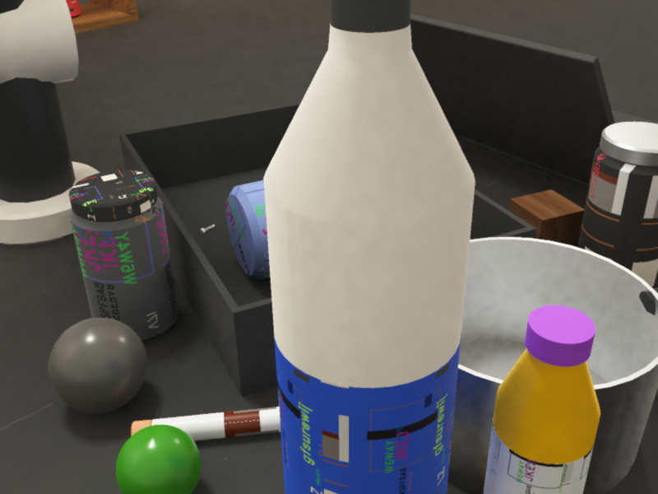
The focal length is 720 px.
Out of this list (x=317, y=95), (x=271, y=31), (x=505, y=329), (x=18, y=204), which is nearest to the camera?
(x=317, y=95)

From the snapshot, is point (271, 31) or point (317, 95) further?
point (271, 31)

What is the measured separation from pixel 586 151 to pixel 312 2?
1.129m

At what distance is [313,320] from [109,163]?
2.244 feet

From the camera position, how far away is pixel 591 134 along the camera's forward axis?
731mm

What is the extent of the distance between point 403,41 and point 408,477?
19.6cm

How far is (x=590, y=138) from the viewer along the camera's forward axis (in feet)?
2.422

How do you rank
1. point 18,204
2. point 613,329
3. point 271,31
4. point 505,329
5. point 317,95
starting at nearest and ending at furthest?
point 317,95, point 613,329, point 505,329, point 18,204, point 271,31

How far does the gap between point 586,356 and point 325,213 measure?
14.7 centimetres

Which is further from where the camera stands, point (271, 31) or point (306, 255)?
point (271, 31)

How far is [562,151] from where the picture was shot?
0.799 meters

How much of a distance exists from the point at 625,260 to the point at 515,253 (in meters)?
0.136

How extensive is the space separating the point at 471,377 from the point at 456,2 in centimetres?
148.5

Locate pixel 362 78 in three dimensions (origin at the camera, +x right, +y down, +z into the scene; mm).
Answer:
(12, -61, 262)

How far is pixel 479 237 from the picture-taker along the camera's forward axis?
25.67 inches

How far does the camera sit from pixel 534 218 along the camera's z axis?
663 mm

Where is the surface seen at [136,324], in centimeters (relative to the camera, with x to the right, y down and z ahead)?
(-15.2, 6.2, 57.0)

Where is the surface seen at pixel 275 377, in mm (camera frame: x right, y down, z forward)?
(-39, 97, 533)

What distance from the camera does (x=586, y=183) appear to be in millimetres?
819

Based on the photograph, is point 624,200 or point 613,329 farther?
point 624,200

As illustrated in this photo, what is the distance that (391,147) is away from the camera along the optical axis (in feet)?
0.863

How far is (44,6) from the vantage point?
2.166 ft

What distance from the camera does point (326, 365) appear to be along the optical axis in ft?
0.990
